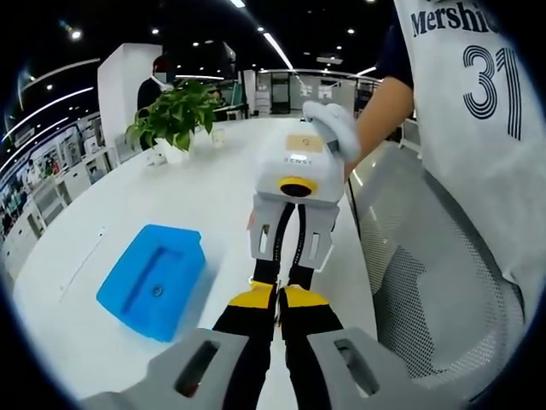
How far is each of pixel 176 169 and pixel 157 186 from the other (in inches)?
5.43

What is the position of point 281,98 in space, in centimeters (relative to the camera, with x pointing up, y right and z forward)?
(368.6, 20.6, 541.6)

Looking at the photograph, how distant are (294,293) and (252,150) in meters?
0.695

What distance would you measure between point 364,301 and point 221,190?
15.77 inches

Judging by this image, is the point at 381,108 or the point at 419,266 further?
the point at 381,108

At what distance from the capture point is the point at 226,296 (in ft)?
0.700

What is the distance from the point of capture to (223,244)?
295 millimetres

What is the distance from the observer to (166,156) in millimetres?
649

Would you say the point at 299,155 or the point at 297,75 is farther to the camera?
the point at 297,75

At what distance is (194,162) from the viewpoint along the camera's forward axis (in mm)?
652

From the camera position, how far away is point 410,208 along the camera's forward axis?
24.2 cm

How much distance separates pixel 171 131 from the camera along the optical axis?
20.54 inches

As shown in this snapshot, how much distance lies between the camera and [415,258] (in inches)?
7.99

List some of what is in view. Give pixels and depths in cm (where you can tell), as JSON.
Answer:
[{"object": "potted plant", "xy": [176, 115], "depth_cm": 46.9}, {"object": "white jersey", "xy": [478, 128]}, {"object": "container", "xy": [128, 299]}]

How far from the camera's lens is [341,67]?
14.181 ft

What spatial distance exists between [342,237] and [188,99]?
26.02 inches

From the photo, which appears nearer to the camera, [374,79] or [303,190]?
[303,190]

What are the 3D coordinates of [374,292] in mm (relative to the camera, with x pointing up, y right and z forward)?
(-139, 158, 234)
